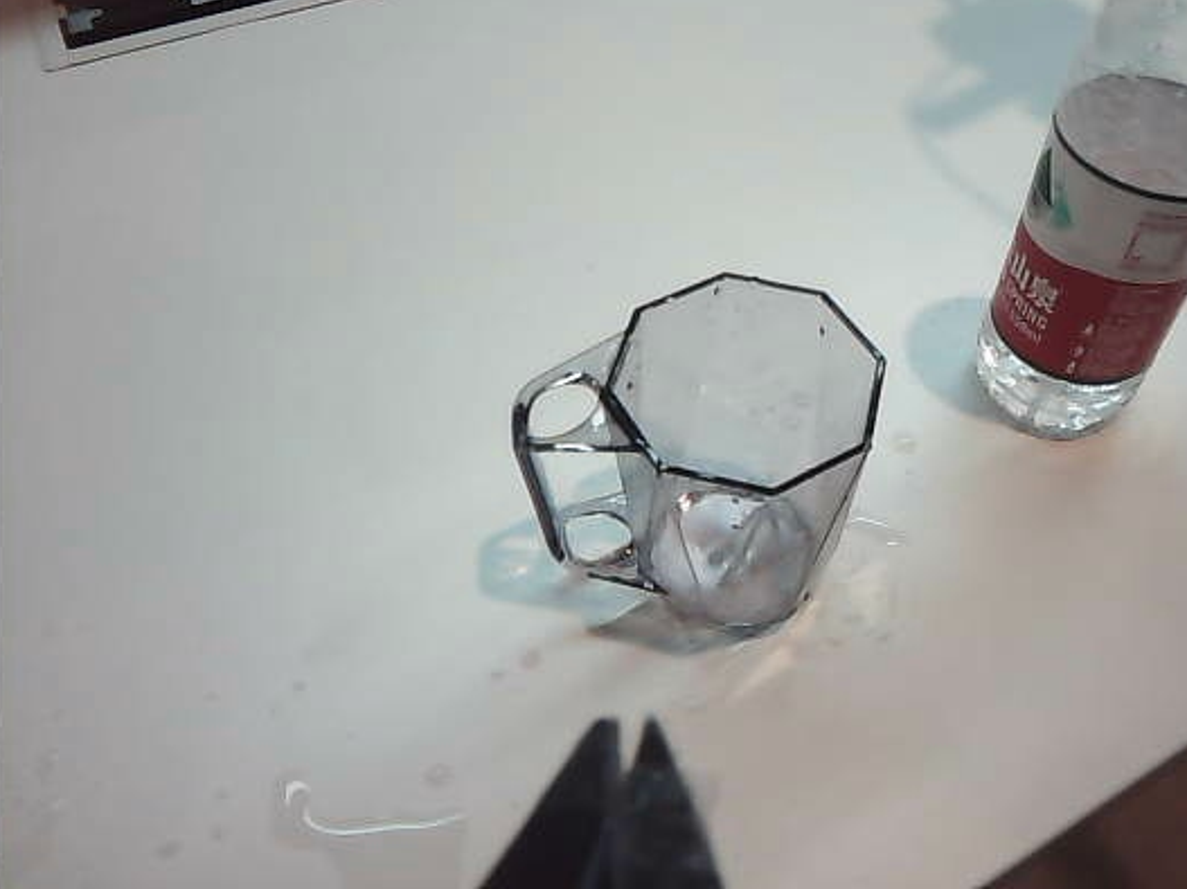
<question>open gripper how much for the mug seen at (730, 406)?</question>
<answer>around 97 millimetres</answer>
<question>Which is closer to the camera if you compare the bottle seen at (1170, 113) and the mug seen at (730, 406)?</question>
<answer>the bottle</answer>
